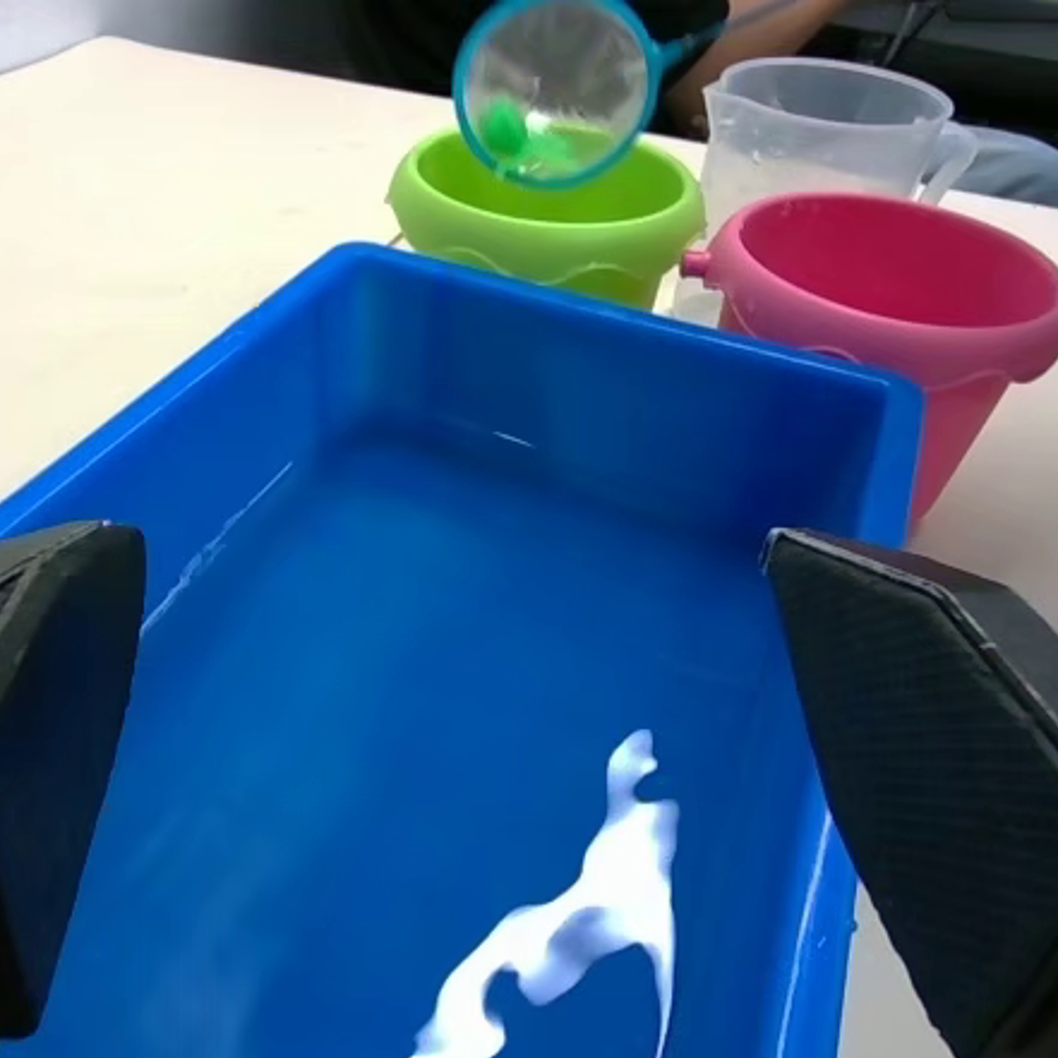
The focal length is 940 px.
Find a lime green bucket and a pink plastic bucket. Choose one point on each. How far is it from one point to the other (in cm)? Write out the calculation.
Lime green bucket: at (600, 238), depth ≈ 31.7 cm
Pink plastic bucket: at (927, 293), depth ≈ 33.3 cm
Gap across the image ≈ 12.2 cm
Depth gap = 33.3 − 31.7 = 1.6 cm
Straight-line distance = √(gap across the image² + depth gap²) = √(12.2² + 1.6²) = 12.3 cm
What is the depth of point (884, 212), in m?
0.334
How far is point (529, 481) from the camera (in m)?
0.332
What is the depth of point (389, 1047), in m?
0.188
